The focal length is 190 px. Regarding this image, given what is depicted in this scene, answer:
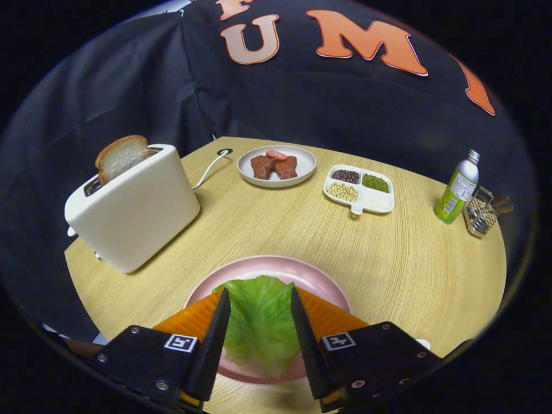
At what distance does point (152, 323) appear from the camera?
0.174 m

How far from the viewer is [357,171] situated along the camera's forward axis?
42.7cm

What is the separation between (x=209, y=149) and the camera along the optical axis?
0.650 m

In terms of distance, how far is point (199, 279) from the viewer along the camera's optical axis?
9.57 inches

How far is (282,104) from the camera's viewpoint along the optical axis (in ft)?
2.184

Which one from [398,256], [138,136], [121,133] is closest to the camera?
[138,136]

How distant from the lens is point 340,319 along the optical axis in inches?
3.42

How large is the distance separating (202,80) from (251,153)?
2.344 ft

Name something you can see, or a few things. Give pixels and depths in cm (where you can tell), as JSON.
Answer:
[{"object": "small wire basket", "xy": [482, 213]}, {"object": "pink plate", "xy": [284, 270], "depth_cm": 23.8}, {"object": "green bottle", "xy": [457, 189]}, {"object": "toaster", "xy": [135, 213], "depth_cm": 21.8}, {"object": "divided tray", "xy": [361, 188], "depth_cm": 36.9}, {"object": "pale plate", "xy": [278, 183], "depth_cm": 39.7}]

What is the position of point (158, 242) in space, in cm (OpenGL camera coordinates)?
(-19.7, -6.8, -27.1)

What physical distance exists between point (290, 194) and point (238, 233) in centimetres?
14.7

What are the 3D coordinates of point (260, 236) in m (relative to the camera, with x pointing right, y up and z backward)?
(-0.025, -0.057, -0.311)

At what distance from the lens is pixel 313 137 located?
690 mm

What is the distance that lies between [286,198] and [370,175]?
22.2 cm

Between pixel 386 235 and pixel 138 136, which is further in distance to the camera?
pixel 386 235

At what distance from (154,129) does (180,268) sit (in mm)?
921

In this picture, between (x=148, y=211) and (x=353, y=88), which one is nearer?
(x=148, y=211)

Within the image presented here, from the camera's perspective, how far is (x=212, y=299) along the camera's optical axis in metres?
0.117
